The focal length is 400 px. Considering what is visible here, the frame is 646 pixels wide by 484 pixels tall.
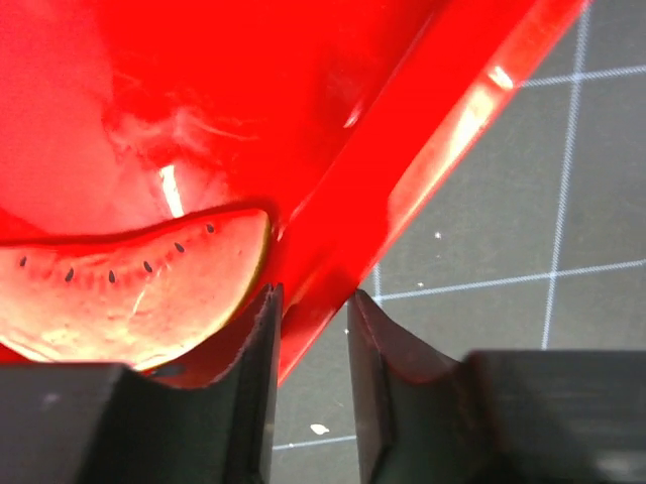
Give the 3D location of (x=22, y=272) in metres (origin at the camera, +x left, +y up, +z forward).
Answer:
(0.145, -0.014, 0.188)

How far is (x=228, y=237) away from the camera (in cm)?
18.8

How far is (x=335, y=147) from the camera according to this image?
7.31 inches

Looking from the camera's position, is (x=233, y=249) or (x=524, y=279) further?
(x=524, y=279)

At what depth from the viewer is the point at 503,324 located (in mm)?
242

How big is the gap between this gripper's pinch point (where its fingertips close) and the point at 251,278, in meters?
0.047

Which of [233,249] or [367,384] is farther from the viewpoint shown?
[233,249]

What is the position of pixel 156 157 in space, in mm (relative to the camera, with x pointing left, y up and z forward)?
(78, 41, 185)

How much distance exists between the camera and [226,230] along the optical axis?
189 millimetres

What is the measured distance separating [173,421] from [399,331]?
0.063 metres

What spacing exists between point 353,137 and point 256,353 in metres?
0.125

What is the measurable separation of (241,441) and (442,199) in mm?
171

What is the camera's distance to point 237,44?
0.167 metres

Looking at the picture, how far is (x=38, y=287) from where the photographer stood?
18.7 cm

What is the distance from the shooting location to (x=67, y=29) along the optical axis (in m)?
0.163

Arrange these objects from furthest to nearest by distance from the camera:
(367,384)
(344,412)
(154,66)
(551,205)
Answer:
(344,412) > (551,205) > (154,66) > (367,384)

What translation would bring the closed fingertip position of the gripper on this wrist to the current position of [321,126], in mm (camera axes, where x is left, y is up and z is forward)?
(-2, 72, 33)

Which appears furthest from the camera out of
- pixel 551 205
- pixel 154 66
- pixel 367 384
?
pixel 551 205

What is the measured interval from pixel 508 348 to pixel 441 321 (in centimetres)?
5.1

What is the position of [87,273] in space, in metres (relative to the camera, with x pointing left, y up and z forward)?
(0.113, -0.014, 0.187)

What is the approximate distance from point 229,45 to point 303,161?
0.058 metres

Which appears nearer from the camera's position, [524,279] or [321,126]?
[321,126]

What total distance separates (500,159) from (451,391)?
0.187 m

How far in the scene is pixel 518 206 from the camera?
0.212 metres

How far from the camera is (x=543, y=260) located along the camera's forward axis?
22.6 cm

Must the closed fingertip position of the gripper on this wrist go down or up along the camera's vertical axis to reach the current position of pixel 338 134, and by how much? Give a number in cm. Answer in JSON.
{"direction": "up", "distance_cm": 6.9}

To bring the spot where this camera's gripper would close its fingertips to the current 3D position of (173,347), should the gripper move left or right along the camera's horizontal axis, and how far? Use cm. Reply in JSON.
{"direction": "left", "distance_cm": 6.6}
